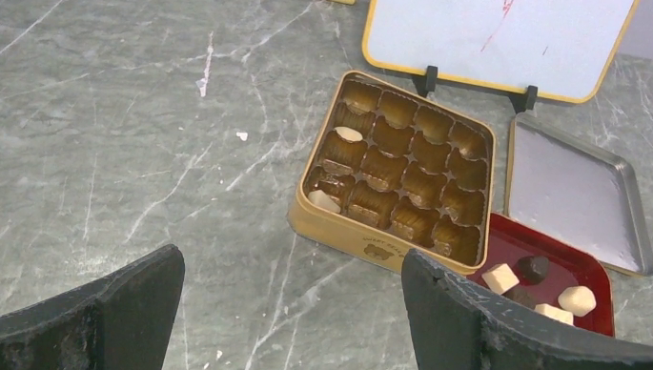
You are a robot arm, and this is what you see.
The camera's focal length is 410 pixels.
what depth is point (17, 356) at Around 2.4 inches.
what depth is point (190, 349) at Around 12.6 inches.
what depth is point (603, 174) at Around 22.4 inches.
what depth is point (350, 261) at Around 15.7 inches.
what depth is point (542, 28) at Around 21.4 inches.
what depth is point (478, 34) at Around 20.8 inches.
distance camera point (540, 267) Around 17.1 inches.
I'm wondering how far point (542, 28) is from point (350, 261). Around 15.7 inches.
